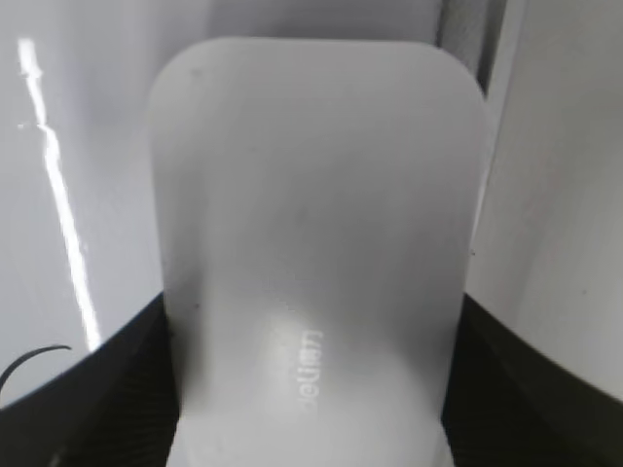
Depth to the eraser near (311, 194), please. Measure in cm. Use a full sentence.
Seen from the camera, the eraser near (311, 194) lies at a depth of 9.1 cm.
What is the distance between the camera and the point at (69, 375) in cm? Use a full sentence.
Along the camera's viewing axis, the point at (69, 375) is 8.0 cm out.
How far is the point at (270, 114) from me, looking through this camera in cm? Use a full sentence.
From where the picture was taken, the point at (270, 114) is about 8.7 cm away.
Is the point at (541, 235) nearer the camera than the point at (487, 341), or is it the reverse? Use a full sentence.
Of the point at (541, 235) and the point at (487, 341), the one in front from the camera's view is the point at (487, 341).
